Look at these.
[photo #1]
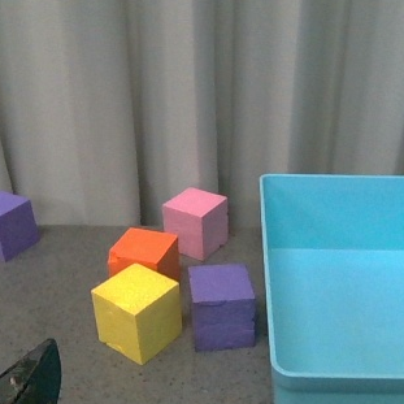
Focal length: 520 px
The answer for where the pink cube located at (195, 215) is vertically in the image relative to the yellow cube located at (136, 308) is up.
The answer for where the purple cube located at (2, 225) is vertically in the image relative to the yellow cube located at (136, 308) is up.
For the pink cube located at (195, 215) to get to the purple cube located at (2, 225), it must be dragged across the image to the left.
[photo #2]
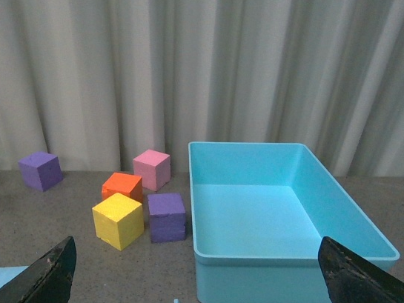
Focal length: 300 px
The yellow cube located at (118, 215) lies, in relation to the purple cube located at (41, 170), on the right side of it in the image.
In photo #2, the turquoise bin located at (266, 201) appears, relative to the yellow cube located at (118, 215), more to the right.
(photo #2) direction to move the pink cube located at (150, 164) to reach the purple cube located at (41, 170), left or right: left
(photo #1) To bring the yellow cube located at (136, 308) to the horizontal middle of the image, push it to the right.
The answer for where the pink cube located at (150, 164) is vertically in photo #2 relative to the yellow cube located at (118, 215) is up.
